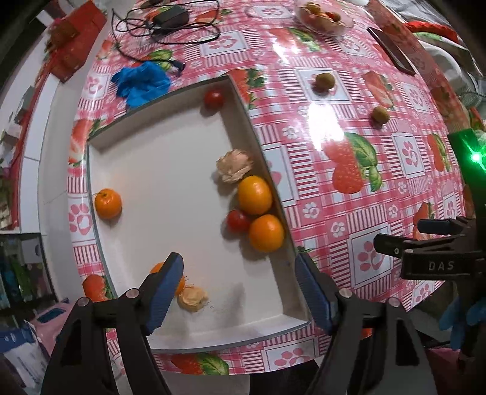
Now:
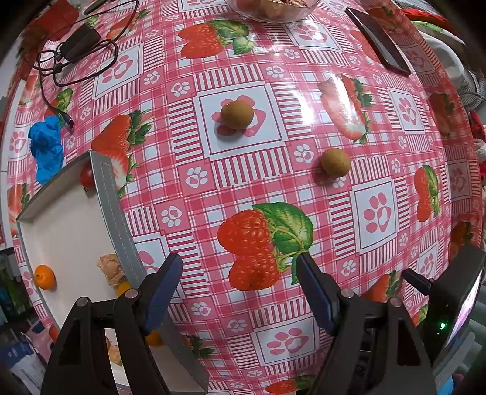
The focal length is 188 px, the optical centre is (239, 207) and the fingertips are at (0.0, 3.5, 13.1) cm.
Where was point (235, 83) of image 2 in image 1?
[316, 66]
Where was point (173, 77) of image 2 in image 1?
[275, 55]
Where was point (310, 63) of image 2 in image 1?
[354, 63]
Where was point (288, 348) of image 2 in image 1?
[372, 263]
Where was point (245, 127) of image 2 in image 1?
[328, 90]
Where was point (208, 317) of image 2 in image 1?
[316, 219]
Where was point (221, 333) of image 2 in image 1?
[325, 239]
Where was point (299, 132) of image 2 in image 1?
[357, 98]
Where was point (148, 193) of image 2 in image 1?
[269, 116]
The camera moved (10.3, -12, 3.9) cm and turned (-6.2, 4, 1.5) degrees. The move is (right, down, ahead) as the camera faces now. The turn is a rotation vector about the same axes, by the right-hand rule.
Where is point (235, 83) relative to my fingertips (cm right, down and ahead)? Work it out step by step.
In image 1: (316, 66)
Lens distortion: too large to triangulate
Estimated depth ≈ 15.5 cm
Right of the camera ≈ -0.4 cm
Down from the camera ≈ -12.1 cm
From the fingertips = (right, down, depth) − fingertips = (-0.4, -12.1, 15.5) − (0.0, 3.5, 13.1) = (-0.4, -15.6, 2.4) cm
Between the fingers? no
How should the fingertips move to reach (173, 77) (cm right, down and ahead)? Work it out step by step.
In image 1: (275, 55)
Lens distortion: too large to triangulate
Estimated depth ≈ 15.2 cm
Right of the camera ≈ -6.8 cm
Down from the camera ≈ -13.4 cm
From the fingertips = (right, down, depth) − fingertips = (-6.8, -13.4, 15.2) − (0.0, 3.5, 13.1) = (-6.8, -16.9, 2.1) cm
Between the fingers? no
